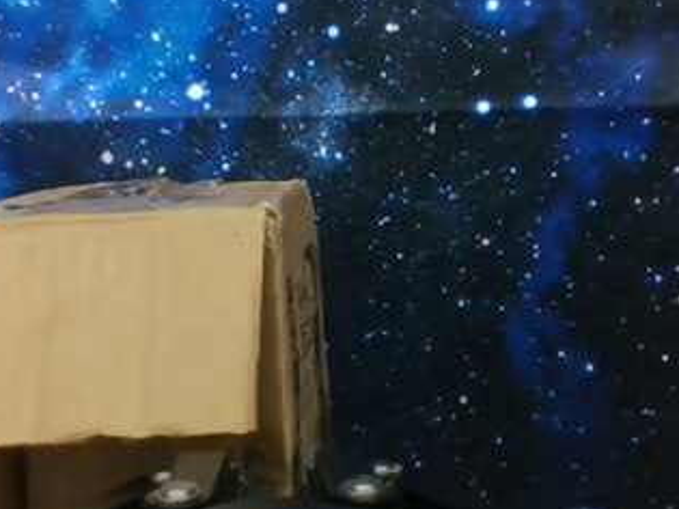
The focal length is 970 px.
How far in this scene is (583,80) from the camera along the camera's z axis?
0.379 metres

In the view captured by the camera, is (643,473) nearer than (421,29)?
No

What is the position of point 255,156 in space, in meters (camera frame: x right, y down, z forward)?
(-0.032, -0.038, 0.381)

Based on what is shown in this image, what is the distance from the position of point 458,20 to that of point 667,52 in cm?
7.9

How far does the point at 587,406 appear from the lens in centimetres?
40.1

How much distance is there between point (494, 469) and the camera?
1.327 ft

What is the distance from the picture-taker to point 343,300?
0.389 meters

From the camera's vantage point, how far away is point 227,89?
0.376 m

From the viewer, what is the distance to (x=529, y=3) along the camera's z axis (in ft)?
1.226

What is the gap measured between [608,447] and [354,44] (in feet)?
0.610

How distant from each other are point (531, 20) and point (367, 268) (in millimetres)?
112

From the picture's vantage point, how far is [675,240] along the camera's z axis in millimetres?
391

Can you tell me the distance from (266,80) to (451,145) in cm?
7.5

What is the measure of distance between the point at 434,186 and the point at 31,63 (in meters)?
0.161

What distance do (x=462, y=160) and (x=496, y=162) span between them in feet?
0.043

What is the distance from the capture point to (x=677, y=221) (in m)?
0.390

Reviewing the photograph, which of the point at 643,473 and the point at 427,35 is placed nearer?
the point at 427,35

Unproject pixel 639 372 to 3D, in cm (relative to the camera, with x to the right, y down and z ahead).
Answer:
(11.6, 4.5, 40.0)

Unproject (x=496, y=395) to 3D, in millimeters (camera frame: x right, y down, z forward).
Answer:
(61, 54, 400)

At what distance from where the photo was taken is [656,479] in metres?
0.407

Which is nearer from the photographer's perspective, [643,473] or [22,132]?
[22,132]
